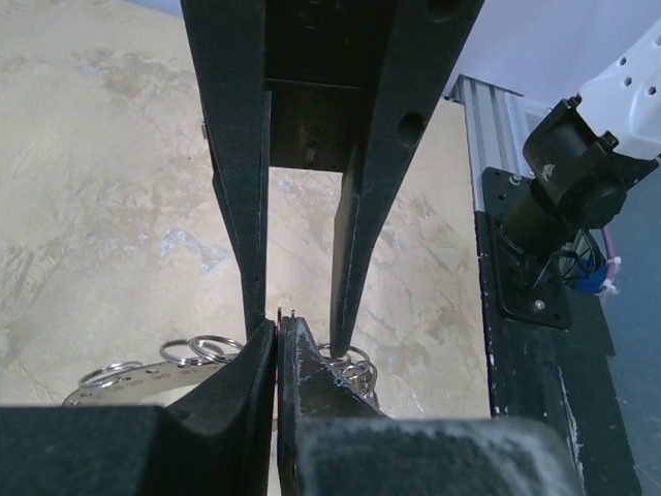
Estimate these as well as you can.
Prompt: Which is the more distant of the spot at 322,433 and the spot at 427,281? Use a full sentence.
Response: Between the spot at 427,281 and the spot at 322,433, the one that lies farther from the camera is the spot at 427,281.

Prompt: Estimate, in the real 3D scene, the distance from the spot at 648,93 to the spot at 528,114. I need it in cm. No need to be exact. Use a full sentence.
Response: The distance from the spot at 648,93 to the spot at 528,114 is 34 cm.

Prompt: Estimate, in the real 3D scene, the distance from the spot at 140,239 to the spot at 60,156. I need it in cm. No need to be exact. Use a full sentence.
Response: The distance from the spot at 140,239 to the spot at 60,156 is 12 cm.

Prompt: How long would a straight line from the spot at 427,281 to the spot at 8,47 be in cm? No need to be exact. Use a full sentence.
Response: A straight line from the spot at 427,281 to the spot at 8,47 would be 50 cm long.

Prompt: Estimate the camera's range to the spot at 528,114. I need it in cm. No need to be exact. Use a full sentence.
Response: Measured from the camera, the spot at 528,114 is 64 cm away.

Prompt: For this image, determine the depth of the spot at 8,47. I need it in cm. No need to be exact. Use a full sentence.
Response: From the lens, the spot at 8,47 is about 46 cm away.

Prompt: Depth of the spot at 60,156 from the viewer in cm? No need to be exact. Use a full sentence.
Response: The spot at 60,156 has a depth from the camera of 39 cm.

